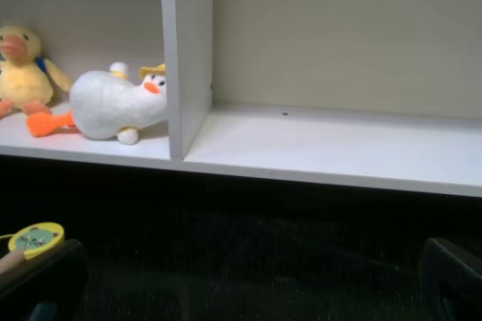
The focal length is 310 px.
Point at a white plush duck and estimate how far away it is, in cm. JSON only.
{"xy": [116, 107], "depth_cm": 32.9}
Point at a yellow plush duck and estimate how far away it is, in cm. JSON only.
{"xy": [22, 70], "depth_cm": 40.7}
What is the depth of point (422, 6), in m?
0.414
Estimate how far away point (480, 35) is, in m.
0.423
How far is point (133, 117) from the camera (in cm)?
33.6
